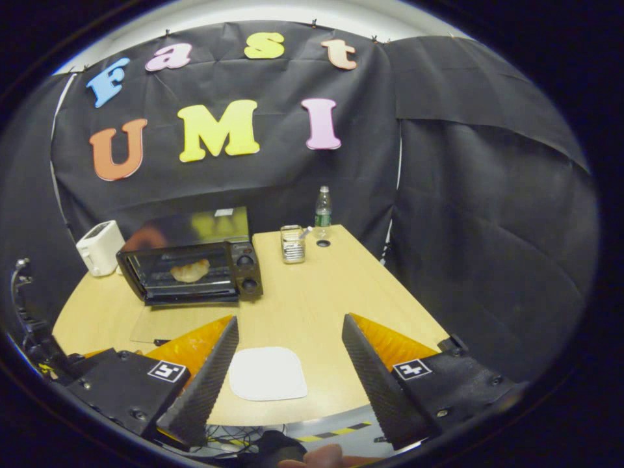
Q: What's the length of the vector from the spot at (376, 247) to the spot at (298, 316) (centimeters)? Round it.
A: roughly 88 cm
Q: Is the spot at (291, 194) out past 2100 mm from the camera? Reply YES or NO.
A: NO
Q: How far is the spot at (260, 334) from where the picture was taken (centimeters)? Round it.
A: Roughly 39 cm.
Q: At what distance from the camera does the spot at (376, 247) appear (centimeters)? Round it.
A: About 122 cm.
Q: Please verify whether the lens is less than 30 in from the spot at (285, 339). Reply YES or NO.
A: YES
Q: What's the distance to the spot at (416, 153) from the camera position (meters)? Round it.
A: About 0.88 m from the camera.
